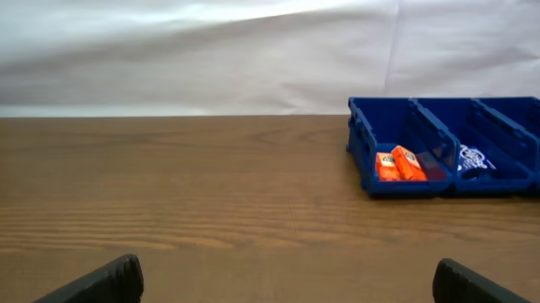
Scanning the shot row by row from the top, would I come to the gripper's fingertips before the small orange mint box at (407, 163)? No
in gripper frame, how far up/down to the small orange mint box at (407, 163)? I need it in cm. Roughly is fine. 10 centimeters down
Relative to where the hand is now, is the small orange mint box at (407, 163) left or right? Right
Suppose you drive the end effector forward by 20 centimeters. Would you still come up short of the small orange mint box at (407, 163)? Yes
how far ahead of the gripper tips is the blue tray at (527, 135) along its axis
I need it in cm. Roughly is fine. 29 centimeters
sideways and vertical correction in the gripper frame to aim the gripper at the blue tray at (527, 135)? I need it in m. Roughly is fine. 0.28 meters right, then 0.06 meters down
